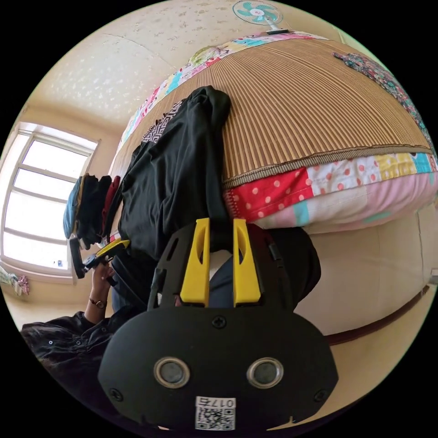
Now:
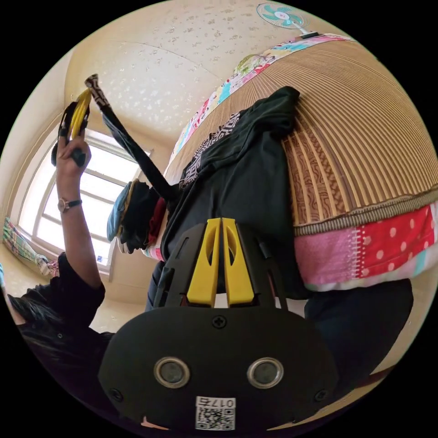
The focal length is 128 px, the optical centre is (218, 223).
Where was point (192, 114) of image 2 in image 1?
[141, 102]
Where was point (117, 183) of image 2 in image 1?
[68, 180]
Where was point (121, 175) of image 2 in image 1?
[71, 171]
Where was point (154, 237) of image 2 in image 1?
[108, 227]
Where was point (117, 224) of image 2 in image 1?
[73, 220]
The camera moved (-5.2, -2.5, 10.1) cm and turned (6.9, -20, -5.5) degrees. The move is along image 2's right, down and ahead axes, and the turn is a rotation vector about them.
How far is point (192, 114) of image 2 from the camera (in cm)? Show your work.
Same point in image 1: (141, 102)
Lens distortion: too large to triangulate
Depth by eye ≈ 129.1 cm
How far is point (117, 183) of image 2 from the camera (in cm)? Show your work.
Same point in image 1: (68, 180)
Lens distortion: too large to triangulate
Depth by eye ≈ 152.0 cm
